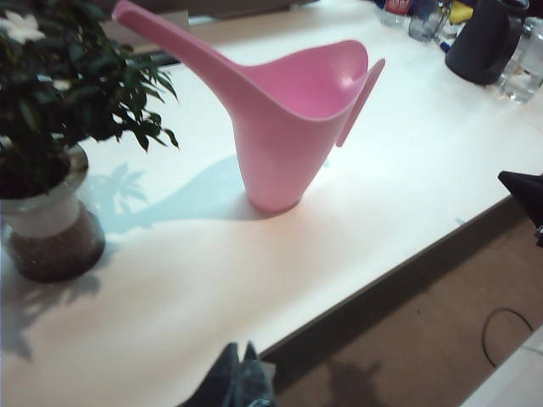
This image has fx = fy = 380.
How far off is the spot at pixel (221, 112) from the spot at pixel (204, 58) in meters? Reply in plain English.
I'd say 0.375 m.
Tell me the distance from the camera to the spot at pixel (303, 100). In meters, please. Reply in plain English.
0.502 m or so.
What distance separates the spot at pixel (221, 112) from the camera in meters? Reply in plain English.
0.694 m, roughly.
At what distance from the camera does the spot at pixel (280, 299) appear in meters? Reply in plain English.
Maybe 0.470 m.
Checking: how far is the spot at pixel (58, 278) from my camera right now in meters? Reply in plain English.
Estimated at 0.435 m.
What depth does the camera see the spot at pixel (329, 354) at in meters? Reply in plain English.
Approximately 1.172 m.
